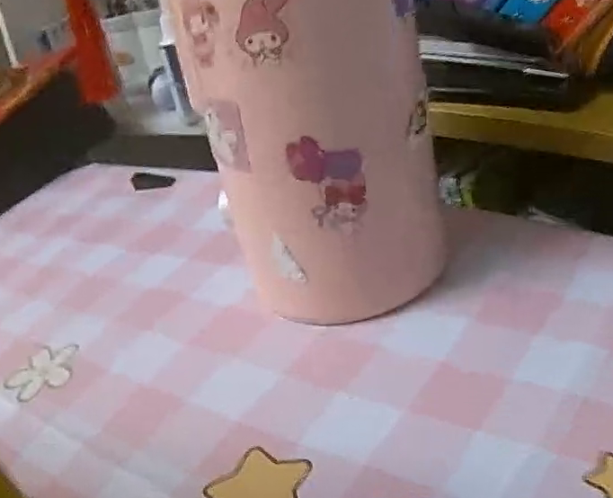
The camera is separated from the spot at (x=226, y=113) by 23.8 centimeters.
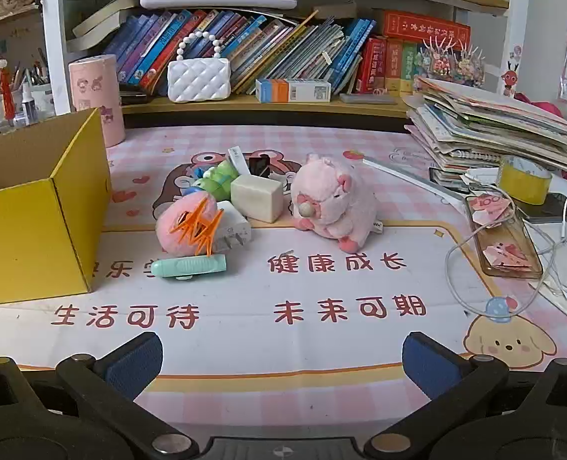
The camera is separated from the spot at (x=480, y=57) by 72.0 centimeters.
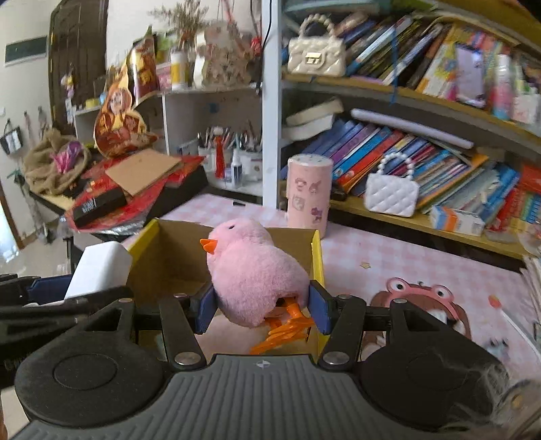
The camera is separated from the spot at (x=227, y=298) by 11.9 centimeters.
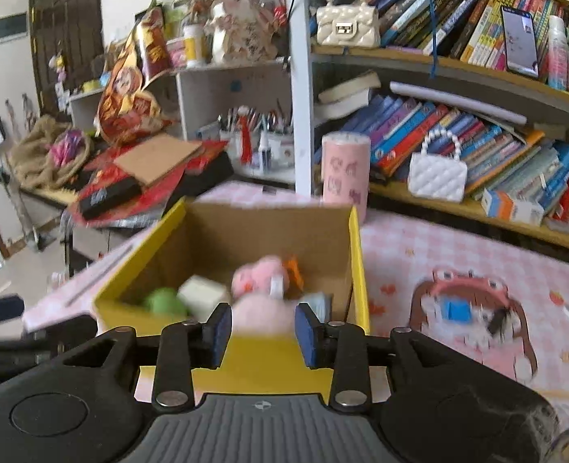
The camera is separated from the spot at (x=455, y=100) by 50.8 centimeters.
